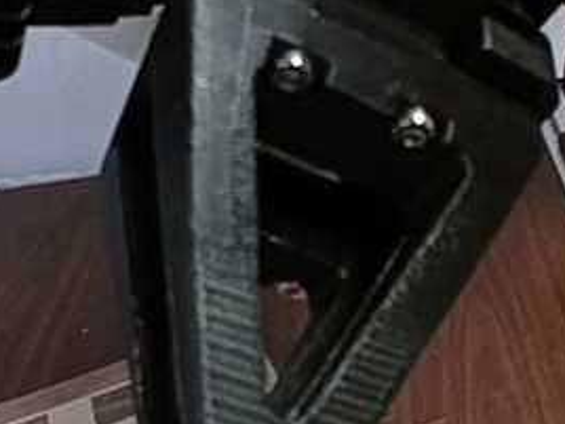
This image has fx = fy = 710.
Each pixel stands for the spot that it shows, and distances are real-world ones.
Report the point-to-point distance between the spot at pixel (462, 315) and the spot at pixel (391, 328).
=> I get 390 millimetres.
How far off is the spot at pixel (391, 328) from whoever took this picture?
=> 100 millimetres from the camera.
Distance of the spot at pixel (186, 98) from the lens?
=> Approximately 96 millimetres.
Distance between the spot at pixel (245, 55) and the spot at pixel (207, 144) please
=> Roughly 15 millimetres.
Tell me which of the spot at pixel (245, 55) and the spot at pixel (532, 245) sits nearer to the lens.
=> It looks like the spot at pixel (245, 55) is nearer.
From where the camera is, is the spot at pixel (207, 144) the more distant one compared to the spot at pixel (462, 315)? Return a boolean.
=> false
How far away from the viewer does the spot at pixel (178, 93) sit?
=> 98 millimetres from the camera.
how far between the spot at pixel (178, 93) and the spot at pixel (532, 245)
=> 463 millimetres or so.
